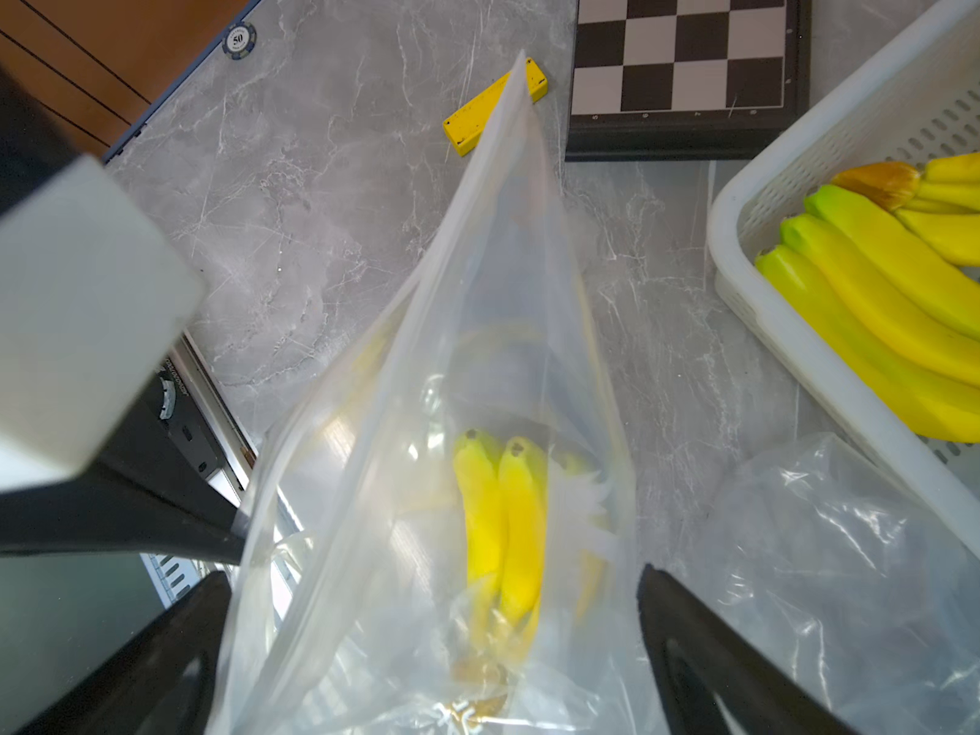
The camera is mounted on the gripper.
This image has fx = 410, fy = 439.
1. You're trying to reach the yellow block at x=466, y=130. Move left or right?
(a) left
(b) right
(b) right
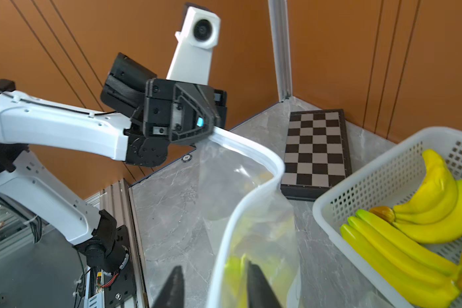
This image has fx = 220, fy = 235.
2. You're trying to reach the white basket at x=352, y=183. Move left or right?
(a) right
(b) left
(a) right
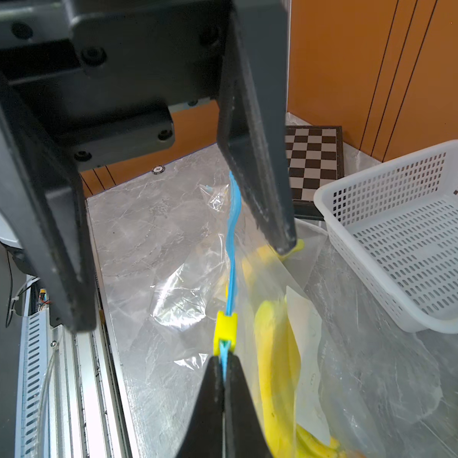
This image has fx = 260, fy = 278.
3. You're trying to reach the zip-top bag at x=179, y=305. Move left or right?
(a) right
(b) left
(b) left
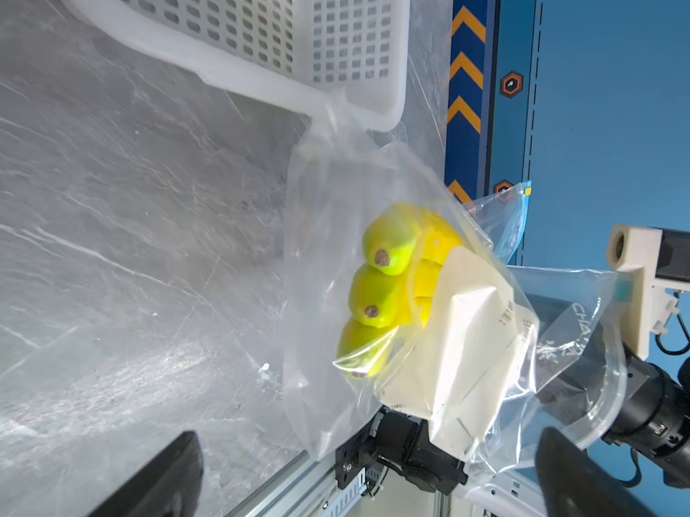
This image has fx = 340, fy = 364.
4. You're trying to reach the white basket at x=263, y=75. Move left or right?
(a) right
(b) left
(b) left
